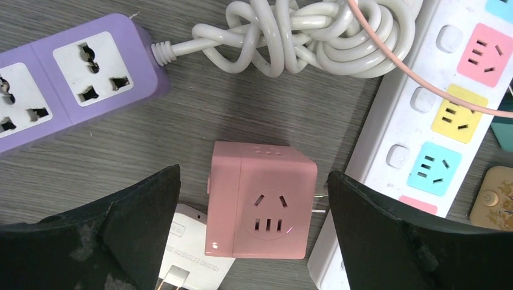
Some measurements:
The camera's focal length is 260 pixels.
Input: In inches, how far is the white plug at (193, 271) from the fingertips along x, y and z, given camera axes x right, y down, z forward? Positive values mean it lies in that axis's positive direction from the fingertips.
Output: (-1.8, 3.0, 1.7)
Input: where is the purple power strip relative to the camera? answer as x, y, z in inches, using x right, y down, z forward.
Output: (-2.5, -1.4, 6.0)
